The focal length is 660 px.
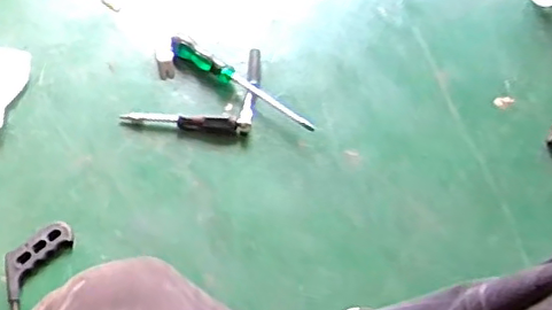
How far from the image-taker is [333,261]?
2.945ft

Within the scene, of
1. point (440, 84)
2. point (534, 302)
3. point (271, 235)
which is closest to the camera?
point (534, 302)

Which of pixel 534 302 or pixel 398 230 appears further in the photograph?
pixel 398 230

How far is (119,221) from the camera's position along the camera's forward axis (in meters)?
0.898

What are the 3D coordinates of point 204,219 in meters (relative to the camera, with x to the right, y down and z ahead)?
(-0.099, 0.090, 0.911)

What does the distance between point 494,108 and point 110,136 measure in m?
0.570

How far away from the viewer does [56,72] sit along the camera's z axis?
99.2cm

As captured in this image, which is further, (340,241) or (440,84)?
(440,84)

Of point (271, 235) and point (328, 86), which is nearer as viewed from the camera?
point (271, 235)

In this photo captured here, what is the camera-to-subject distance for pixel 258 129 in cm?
98.9

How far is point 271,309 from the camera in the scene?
863 millimetres

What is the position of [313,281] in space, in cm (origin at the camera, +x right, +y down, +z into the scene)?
(4.7, 16.4, 87.4)

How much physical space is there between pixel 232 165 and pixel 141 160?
0.133 meters

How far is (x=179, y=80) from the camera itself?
101.7 centimetres

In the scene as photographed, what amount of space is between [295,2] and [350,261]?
45.3 centimetres

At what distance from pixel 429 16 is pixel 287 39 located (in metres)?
0.230

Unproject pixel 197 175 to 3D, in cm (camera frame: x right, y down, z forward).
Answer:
(-11.3, 2.9, 94.6)

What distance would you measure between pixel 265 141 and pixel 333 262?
204mm

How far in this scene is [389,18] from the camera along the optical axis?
1.105 m

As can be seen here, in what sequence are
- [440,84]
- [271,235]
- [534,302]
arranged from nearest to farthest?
[534,302] → [271,235] → [440,84]

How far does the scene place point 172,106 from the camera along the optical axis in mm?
992

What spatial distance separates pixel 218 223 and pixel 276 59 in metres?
0.285

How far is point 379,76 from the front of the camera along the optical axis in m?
1.053
